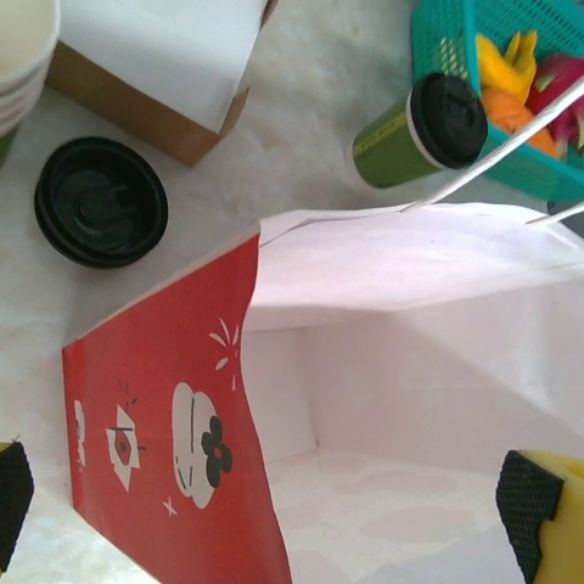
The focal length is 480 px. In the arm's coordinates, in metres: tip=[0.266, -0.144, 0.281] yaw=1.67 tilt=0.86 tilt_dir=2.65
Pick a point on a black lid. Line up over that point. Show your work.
Black lid: pixel (102, 207)
Going straight down, the gripper lands at: (40, 422)
Offset right in the picture ≈ 0.023 m
Offset up in the picture ≈ 0.149 m
Picture right, in the arm's axes = (cos(yaw), sin(yaw)) = (cos(1.67), sin(1.67)) = (-0.099, 0.995)
Picture up, in the arm's axes = (-sin(yaw), cos(yaw)) = (-0.995, -0.099)
Move = offset right × picture right + offset up × picture up = 0.023 × (-0.099, 0.995) + 0.149 × (-0.995, -0.099) = (-0.151, 0.008) m
New position = tip + move = (0.266, -0.144) + (-0.151, 0.008) = (0.115, -0.136) m
Distance to move = √((-0.151)² + 0.008²) = 0.151 m
Already lined up (within 0.02 m)? 0.151 ≥ 0.02, so no
